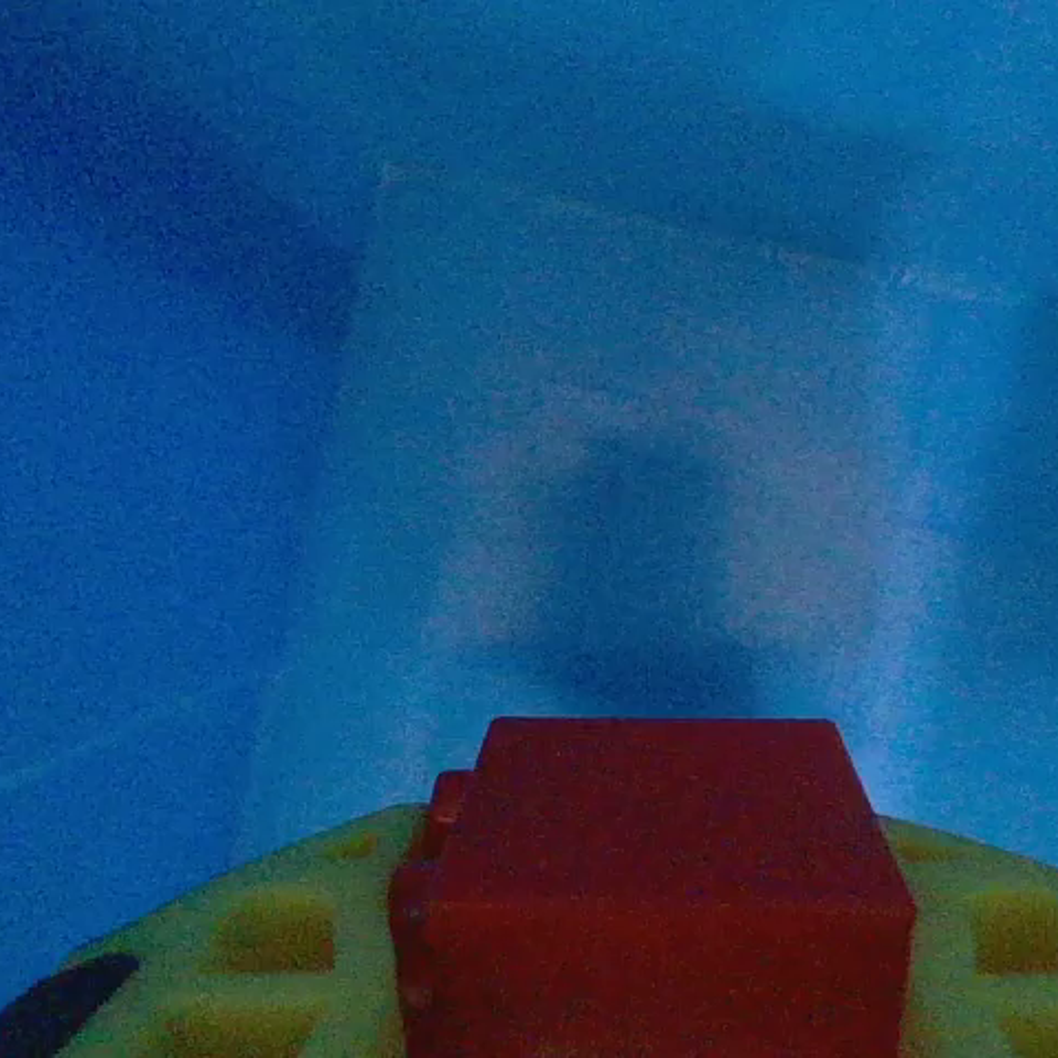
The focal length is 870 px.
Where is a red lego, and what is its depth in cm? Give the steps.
Location: (635, 887)
Edges: (391, 888), (907, 888)
Apparent size = 907 − 391 = 516 px
Real size ≈ 4.3 cm
Depth = focal length × real size / apparent size = 870 × 4.3 / 516 = 7.2 cm
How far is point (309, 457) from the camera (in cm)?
12.3
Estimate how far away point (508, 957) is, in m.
0.065
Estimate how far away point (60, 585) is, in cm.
8.5
